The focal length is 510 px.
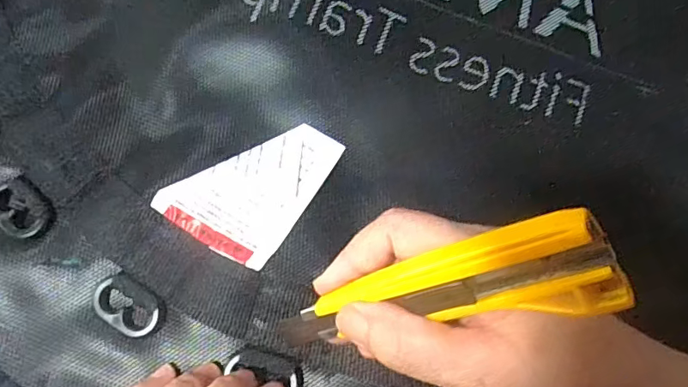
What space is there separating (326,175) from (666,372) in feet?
0.62

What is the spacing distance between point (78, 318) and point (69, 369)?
0.085 ft

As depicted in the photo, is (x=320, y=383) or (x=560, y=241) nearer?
(x=560, y=241)

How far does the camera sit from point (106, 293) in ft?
0.92

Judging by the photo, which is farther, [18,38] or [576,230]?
[18,38]

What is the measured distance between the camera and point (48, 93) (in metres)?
0.32

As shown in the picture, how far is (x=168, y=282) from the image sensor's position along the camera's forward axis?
11.12 inches

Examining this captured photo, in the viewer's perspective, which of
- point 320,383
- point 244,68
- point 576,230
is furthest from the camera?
point 244,68

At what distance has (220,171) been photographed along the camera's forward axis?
0.993 feet

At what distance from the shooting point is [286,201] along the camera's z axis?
0.30 metres

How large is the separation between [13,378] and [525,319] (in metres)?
0.26

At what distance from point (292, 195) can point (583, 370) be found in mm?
172

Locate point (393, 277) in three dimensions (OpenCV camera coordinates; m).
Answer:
(0.021, 0.036, 0.217)

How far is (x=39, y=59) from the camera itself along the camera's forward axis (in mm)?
329

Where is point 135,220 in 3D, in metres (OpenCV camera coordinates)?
(-0.119, 0.016, 0.294)

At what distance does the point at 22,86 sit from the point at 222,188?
146 millimetres

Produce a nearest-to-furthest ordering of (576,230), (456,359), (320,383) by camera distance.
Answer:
(576,230), (456,359), (320,383)

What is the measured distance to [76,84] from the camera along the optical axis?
0.32 m

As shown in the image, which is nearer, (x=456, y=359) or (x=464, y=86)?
(x=456, y=359)

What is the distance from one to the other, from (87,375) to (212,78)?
0.18 meters

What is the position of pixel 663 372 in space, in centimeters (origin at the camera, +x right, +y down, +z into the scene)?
(12.9, 7.2, 20.7)

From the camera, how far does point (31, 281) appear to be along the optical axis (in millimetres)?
280

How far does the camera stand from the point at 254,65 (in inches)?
12.56
